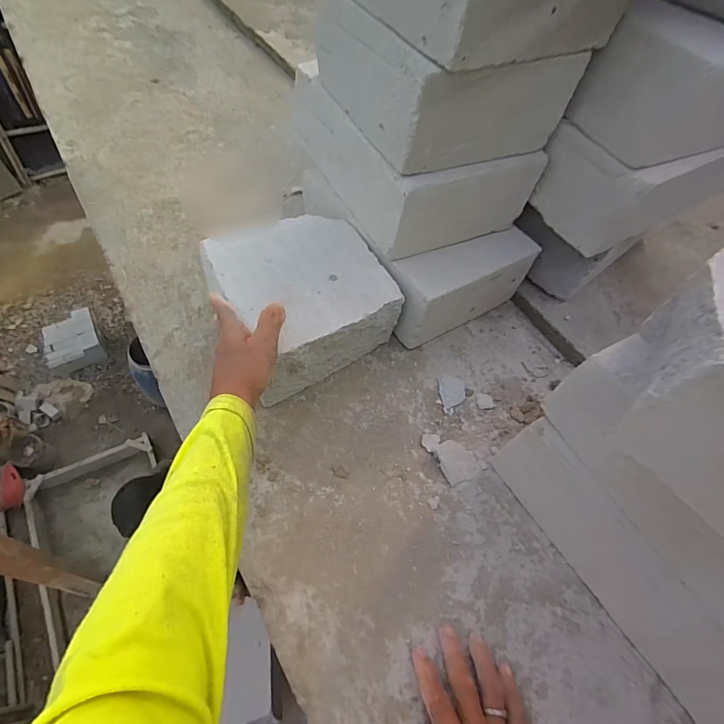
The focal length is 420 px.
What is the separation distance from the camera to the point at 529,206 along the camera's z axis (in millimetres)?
607

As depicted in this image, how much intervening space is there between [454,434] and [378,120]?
1.211 feet

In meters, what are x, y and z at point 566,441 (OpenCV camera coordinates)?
(0.197, 0.079, 0.425)

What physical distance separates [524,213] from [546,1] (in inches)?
9.91

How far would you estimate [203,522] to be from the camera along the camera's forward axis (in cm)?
27.8

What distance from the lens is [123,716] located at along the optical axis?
176 mm

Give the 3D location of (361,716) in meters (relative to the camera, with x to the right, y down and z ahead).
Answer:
(-0.001, 0.317, 0.357)

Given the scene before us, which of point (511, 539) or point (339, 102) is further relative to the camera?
point (339, 102)

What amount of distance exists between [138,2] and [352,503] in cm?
145.3

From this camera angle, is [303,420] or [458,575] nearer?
[458,575]

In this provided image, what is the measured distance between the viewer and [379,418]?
534 millimetres

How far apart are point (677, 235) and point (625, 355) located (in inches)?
23.93

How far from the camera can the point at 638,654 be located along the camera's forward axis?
1.370 feet

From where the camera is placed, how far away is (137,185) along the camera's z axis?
73.4cm

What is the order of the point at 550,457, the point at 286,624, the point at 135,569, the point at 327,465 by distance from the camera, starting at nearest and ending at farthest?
1. the point at 135,569
2. the point at 286,624
3. the point at 550,457
4. the point at 327,465

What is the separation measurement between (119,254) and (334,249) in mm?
344

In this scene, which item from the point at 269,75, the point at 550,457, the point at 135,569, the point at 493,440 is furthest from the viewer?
the point at 269,75

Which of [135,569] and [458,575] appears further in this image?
[458,575]

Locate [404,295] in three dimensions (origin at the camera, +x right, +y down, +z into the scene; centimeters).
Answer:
(5.0, -8.0, 53.8)

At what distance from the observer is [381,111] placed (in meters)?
0.47

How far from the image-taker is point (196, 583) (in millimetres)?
249

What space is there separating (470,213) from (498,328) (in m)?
0.18

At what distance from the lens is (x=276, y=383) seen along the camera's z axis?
19.08 inches
